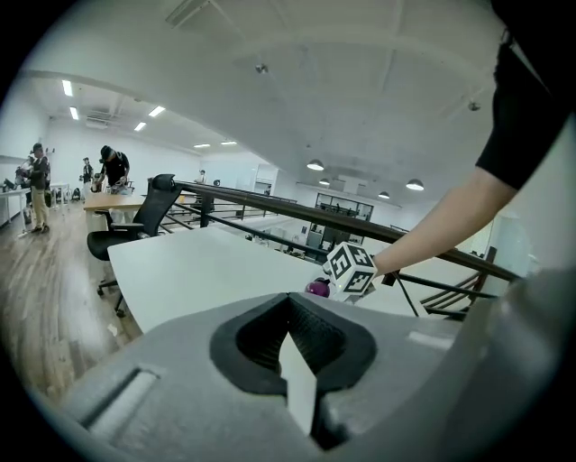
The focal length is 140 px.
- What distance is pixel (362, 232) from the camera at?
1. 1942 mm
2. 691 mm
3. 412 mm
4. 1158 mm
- 2.
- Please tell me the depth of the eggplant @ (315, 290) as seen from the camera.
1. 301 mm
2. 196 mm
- 1.
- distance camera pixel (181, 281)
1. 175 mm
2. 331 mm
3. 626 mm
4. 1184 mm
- 2.
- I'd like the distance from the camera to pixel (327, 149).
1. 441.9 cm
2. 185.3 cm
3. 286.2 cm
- 1.
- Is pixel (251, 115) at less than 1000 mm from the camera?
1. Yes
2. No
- 2.
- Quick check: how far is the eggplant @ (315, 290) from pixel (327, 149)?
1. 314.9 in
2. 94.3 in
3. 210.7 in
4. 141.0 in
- 3.
